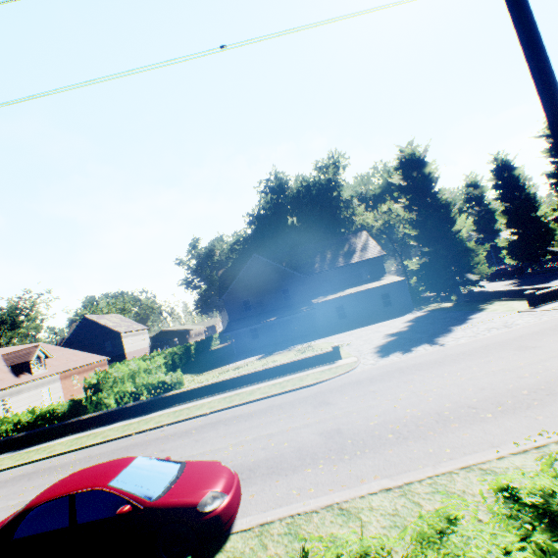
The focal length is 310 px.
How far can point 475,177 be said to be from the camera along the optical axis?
67405 millimetres

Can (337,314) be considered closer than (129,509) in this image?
No

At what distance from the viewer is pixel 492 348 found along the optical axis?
42.0 ft

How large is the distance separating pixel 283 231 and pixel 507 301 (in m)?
36.6

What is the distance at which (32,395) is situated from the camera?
107 feet

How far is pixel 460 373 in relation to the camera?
36.2 ft

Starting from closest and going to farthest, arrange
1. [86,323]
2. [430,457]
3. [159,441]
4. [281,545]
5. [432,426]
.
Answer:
[281,545] → [430,457] → [432,426] → [159,441] → [86,323]

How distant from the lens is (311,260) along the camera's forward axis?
1615 inches

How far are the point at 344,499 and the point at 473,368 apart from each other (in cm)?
786

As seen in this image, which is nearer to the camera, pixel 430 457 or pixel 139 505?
pixel 139 505

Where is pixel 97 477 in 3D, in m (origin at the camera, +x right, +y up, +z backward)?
(-3.54, -3.88, -6.10)

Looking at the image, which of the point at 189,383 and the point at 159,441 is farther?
the point at 189,383

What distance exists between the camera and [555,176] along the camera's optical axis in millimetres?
55471

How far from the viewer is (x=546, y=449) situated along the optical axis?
5.71 m

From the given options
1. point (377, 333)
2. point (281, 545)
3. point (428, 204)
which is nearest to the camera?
point (281, 545)

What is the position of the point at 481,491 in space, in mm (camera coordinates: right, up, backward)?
(1944, -2047, -2975)

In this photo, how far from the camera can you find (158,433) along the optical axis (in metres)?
13.7

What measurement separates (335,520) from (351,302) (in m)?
28.9

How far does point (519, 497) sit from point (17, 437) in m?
24.1

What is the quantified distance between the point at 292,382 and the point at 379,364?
14.3ft

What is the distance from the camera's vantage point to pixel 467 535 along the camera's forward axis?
2279mm

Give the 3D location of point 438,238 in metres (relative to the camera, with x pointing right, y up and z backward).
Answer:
(14.41, 3.60, -28.23)

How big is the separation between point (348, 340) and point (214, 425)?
14564mm
